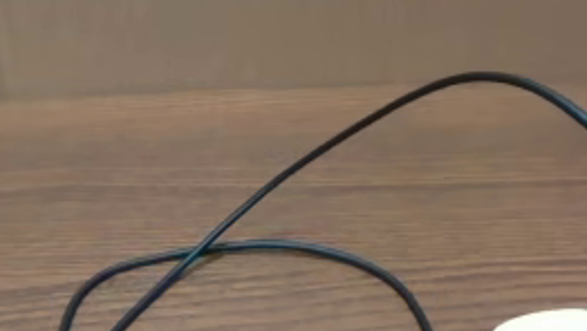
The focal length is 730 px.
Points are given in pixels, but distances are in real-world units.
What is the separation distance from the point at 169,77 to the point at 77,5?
9.8 centimetres

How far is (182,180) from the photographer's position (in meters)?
0.497

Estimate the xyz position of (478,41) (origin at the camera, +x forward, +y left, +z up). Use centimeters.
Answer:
(63.3, -15.6, 10.7)

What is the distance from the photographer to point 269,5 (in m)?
0.599

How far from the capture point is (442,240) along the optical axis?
0.441 m

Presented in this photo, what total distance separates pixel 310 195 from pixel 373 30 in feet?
0.653

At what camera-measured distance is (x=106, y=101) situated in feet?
1.990

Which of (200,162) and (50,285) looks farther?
(200,162)

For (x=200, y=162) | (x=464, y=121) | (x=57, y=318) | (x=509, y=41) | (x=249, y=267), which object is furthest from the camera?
(x=509, y=41)

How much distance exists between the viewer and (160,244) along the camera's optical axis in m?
0.432

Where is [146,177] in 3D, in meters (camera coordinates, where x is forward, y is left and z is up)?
(0.499, 0.103, -0.008)

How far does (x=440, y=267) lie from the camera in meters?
0.420

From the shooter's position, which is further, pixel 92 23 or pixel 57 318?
pixel 92 23

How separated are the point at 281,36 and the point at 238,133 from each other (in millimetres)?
105

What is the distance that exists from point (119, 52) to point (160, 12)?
0.050m

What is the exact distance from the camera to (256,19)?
0.603 meters

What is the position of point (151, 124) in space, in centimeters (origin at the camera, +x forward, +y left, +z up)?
(56.9, 11.4, 3.3)

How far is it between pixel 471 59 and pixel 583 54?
0.318ft

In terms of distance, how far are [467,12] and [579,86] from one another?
0.118m

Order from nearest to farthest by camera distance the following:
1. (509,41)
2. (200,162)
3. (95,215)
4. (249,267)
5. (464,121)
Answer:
(249,267) < (95,215) < (200,162) < (464,121) < (509,41)

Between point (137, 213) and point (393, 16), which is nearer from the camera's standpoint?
point (137, 213)

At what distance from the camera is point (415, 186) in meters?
0.494

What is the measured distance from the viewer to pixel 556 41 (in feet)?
2.100
